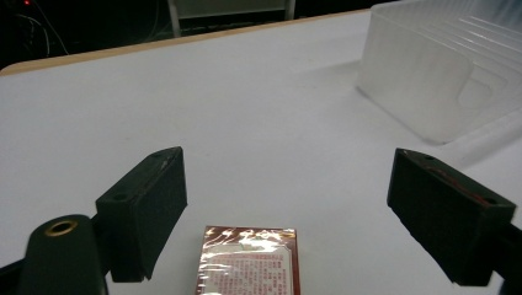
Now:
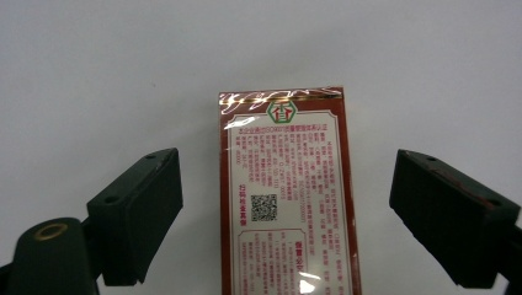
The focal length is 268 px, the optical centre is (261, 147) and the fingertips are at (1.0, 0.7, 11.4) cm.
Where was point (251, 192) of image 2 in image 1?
out of view
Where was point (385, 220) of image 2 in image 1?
out of view
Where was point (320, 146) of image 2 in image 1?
[277, 272]
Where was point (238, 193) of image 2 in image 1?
out of view
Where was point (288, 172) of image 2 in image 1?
[250, 292]
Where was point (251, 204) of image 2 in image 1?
out of view
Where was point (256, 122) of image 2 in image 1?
[230, 249]
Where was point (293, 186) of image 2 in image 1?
out of view
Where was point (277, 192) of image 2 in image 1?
out of view
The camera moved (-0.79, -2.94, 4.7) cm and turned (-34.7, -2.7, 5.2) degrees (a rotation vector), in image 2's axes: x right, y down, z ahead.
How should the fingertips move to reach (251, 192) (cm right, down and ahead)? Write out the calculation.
Match in image 1: out of view, so can't triangulate
Estimated depth ≈ 12.1 cm
Right of the camera = (x − centre x) × depth ÷ focal length = (251 − 261) × 12.1 ÷ 268 = -0.5 cm
Down from the camera = (y − centre y) × depth ÷ focal length = (192 − 147) × 12.1 ÷ 268 = 2.0 cm
From the fingertips = (right, down, depth) − fingertips = (-0.5, 2.0, 12.1) − (1.0, 0.7, 11.4) = (-1.5, 1.3, 0.7) cm
Would the fingertips close on that exact spot? maybe
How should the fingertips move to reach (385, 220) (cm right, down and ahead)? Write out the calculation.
Match in image 1: out of view, so can't triangulate
Estimated depth ≈ 14.1 cm
Right of the camera = (x − centre x) × depth ÷ focal length = (385 − 261) × 14.1 ÷ 268 = 6.5 cm
Down from the camera = (y − centre y) × depth ÷ focal length = (220 − 147) × 14.1 ÷ 268 = 3.8 cm
From the fingertips = (right, down, depth) − fingertips = (6.5, 3.8, 14.1) − (1.0, 0.7, 11.4) = (5.5, 3.1, 2.7) cm
Would the fingertips close on that exact spot? no
